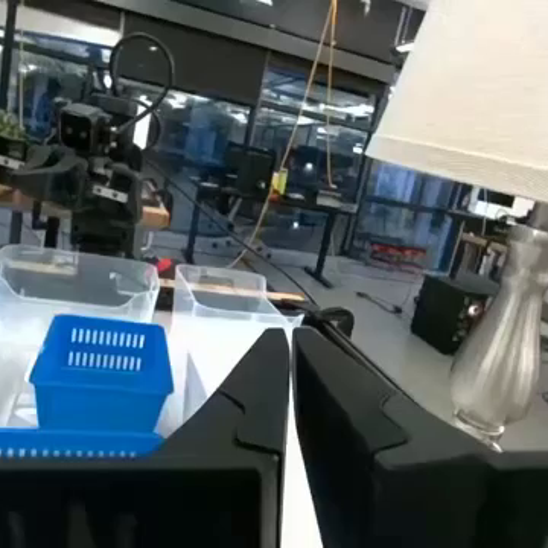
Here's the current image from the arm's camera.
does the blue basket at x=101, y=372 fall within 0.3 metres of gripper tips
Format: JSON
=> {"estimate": false}
